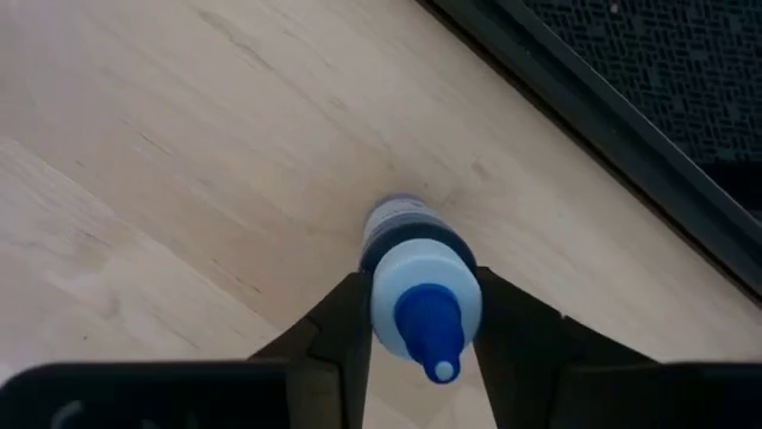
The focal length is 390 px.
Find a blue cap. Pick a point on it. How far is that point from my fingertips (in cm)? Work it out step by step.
Where the fingertips would meet: pixel (420, 281), depth: about 10.9 cm
Blue cap: pixel (426, 310), depth: about 8.6 cm
Ahead = object depth - fingertip depth = 8.6 - 10.9 = -2.3 cm
Right of the fingertips: about -0.1 cm
Down from the fingertips: about 0.3 cm
Distance = sqrt(ahead^2 + right^2 + down^2) = sqrt((-2.3)^2 + (-0.1)^2 + 0.3^2) = 2.3 cm
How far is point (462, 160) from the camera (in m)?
0.19
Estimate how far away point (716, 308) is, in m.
0.20
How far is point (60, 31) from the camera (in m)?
0.18
